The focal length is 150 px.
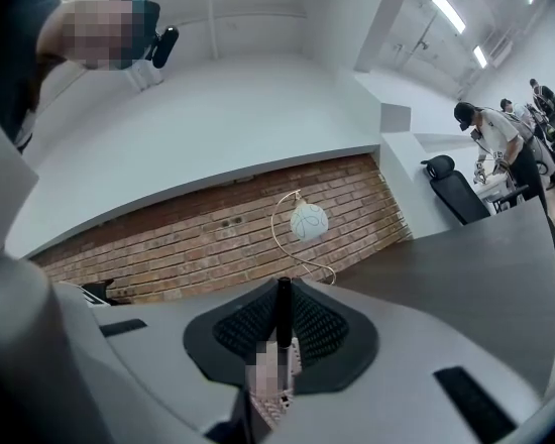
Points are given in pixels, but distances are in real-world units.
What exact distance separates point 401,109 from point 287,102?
913 mm

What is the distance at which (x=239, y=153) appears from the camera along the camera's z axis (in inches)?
31.29

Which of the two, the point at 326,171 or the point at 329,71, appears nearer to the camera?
the point at 326,171

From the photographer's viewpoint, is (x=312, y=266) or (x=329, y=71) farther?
(x=329, y=71)

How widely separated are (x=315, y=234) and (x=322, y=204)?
447 millimetres

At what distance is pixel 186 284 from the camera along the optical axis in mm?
733

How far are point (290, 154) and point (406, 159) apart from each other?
83.0 centimetres

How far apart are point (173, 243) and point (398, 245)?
4.158ft

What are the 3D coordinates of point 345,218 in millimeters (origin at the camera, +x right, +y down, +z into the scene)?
(414, -17, 874)

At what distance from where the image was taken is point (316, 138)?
85.9 centimetres

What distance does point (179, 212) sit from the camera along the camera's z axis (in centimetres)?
83.1

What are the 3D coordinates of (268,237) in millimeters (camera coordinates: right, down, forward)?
(-46, 85, 823)

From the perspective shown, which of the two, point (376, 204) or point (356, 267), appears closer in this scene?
point (356, 267)

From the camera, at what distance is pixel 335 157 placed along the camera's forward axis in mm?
927

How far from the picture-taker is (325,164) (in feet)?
3.185

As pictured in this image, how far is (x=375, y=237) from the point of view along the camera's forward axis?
85.0 cm

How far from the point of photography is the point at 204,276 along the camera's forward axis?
750 millimetres
